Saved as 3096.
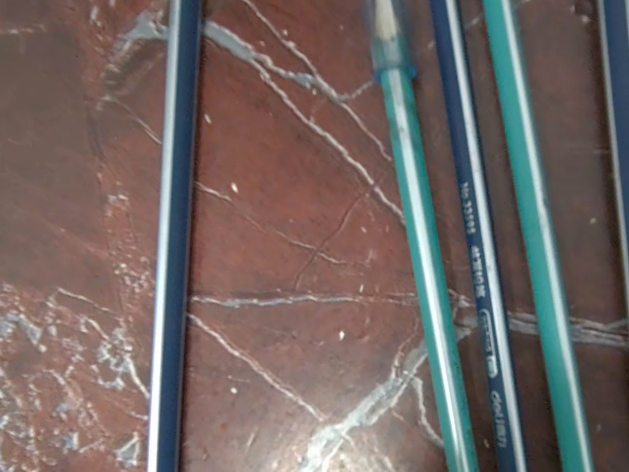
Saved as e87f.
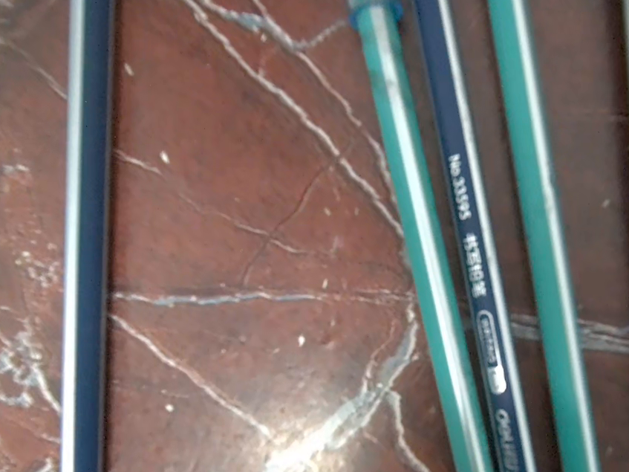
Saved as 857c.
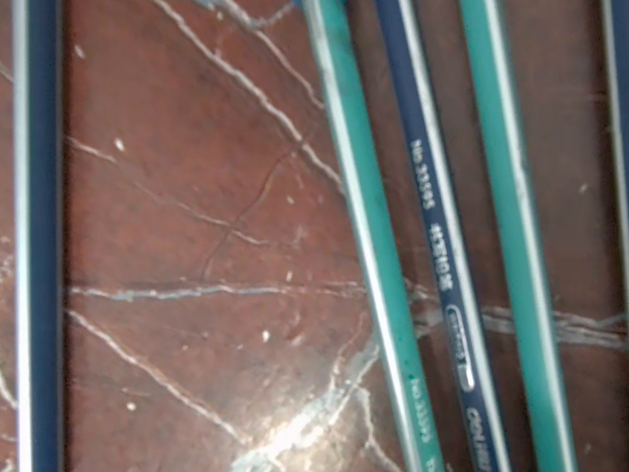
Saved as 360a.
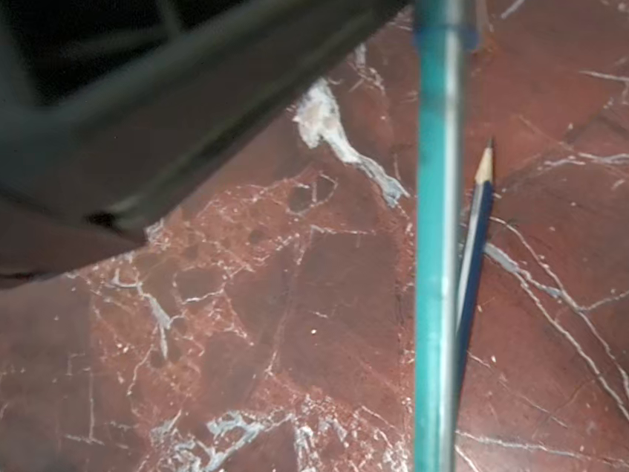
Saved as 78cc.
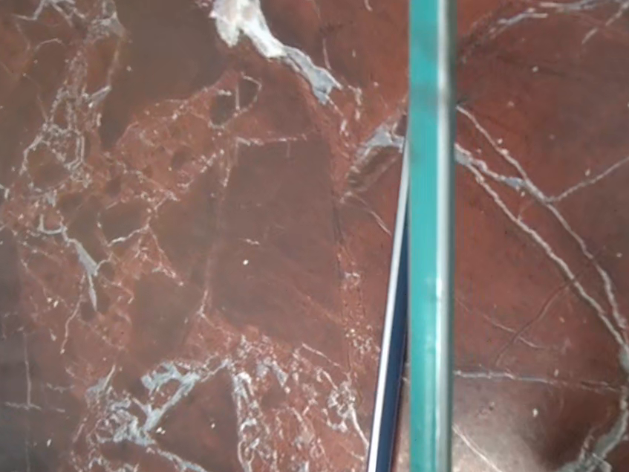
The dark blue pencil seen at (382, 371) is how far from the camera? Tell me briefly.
146 mm from the camera.
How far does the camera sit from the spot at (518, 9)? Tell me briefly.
I'd say 142 mm.
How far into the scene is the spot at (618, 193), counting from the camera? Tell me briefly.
I'd estimate 120 mm.
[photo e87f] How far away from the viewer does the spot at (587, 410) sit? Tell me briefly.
Roughly 83 mm.
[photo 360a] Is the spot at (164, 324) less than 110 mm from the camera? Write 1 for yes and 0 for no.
0
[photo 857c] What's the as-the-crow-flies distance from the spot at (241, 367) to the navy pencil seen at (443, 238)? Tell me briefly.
Estimated: 47 mm.
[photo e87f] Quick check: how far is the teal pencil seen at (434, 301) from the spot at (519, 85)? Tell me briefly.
Estimated: 40 mm.
